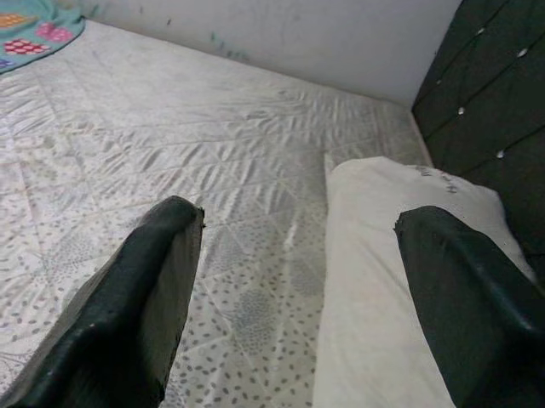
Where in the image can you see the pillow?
(392, 256)

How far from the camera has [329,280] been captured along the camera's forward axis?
0.53m

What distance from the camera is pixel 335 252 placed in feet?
1.85

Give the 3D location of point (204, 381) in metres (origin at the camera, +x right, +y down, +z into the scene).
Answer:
(-0.084, 0.230, 0.439)

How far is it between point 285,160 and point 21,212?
0.57 metres

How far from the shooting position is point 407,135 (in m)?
1.18

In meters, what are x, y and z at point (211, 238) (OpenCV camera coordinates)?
(-0.108, 0.069, 0.633)

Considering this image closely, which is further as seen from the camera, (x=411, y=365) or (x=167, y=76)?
(x=167, y=76)

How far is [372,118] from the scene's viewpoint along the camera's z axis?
1230mm

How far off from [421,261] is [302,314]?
1.628 ft

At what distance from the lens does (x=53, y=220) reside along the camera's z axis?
1.929 feet

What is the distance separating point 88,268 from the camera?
53.0 cm

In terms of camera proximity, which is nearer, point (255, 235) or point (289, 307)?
point (289, 307)

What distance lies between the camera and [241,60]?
1443 mm

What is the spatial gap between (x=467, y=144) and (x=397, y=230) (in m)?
0.90

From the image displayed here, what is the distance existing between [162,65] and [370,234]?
1.02 meters

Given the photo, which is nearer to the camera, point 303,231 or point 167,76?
point 303,231

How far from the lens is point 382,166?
28.47 inches
